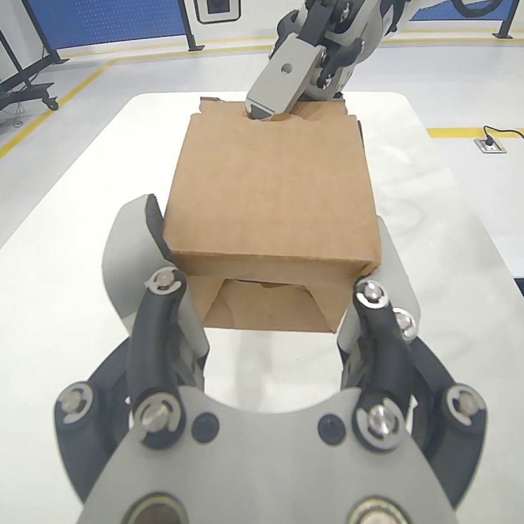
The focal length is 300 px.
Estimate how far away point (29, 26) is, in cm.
267.0
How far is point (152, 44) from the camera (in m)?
2.839
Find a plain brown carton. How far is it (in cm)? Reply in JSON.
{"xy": [273, 225], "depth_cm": 11.2}
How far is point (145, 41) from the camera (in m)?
2.818
